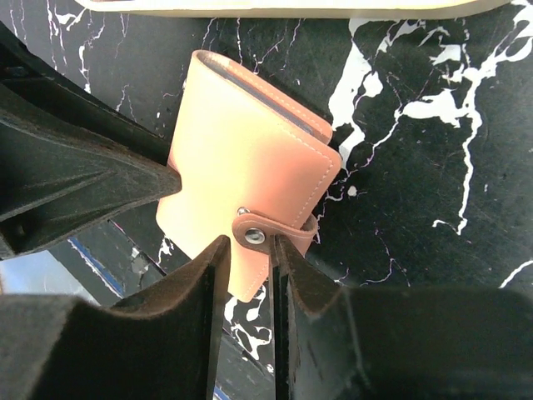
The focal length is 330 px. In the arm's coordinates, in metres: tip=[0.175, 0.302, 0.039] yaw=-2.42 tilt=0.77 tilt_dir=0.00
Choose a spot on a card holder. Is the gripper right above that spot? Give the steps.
Card holder: at (254, 160)
Where the gripper would land: (252, 238)
Offset right in the image ≈ -0.002 m
Offset up in the image ≈ 0.036 m
Image right, in the arm's axes = (cos(yaw), sin(yaw)) = (cos(-2.42), sin(-2.42)) = (-0.751, -0.661)
Image up, in the arm's axes = (-sin(yaw), cos(yaw)) = (0.661, -0.751)
Move = offset right · image right + offset up · image up = -0.002 · (-0.751, -0.661) + 0.036 · (0.661, -0.751) = (0.025, -0.026) m
Goal = tip + move = (0.175, 0.302) + (0.025, -0.026) = (0.200, 0.276) m
Length of the move = √(0.025² + (-0.026)²) = 0.036 m
Lined up (within 0.02 m)? 0.036 ≥ 0.02, so no
